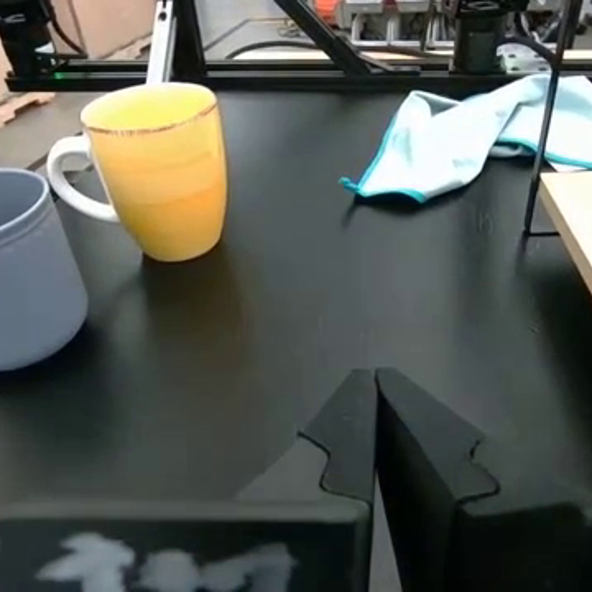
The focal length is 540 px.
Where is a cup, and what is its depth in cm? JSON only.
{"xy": [150, 142], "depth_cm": 31.0}
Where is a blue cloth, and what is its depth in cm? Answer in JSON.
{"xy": [446, 134], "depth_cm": 48.2}
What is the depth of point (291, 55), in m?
0.704
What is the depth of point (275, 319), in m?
0.327
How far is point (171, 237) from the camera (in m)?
0.361
